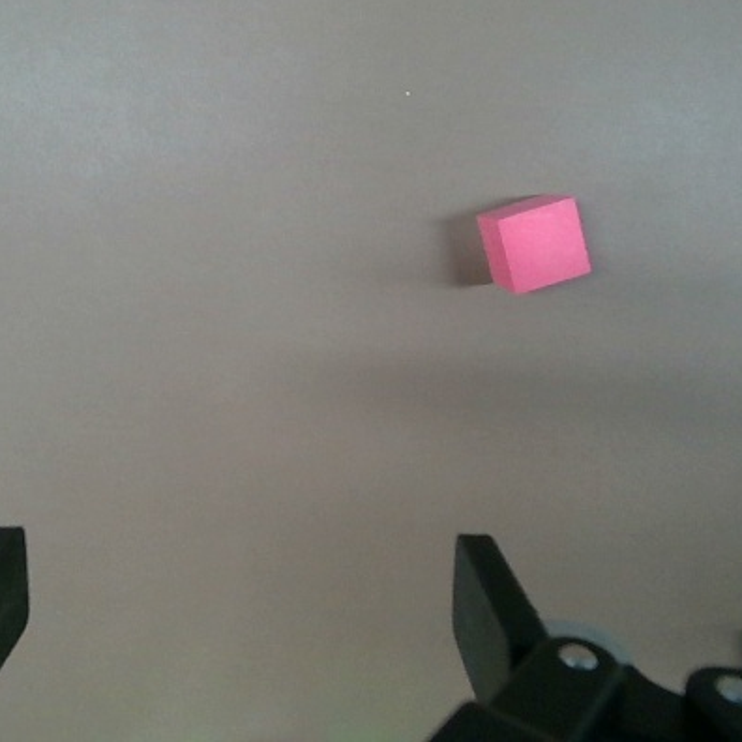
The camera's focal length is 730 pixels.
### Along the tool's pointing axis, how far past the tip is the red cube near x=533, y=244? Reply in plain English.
386 millimetres in the pointing direction.

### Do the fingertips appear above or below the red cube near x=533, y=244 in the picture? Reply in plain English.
In the picture, the fingertips are below the red cube near x=533, y=244.

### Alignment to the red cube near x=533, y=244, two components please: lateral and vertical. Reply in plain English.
You'd go 194 millimetres to the right and 70 millimetres up.

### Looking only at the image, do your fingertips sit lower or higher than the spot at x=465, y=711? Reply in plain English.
The fingertips are higher in the image.

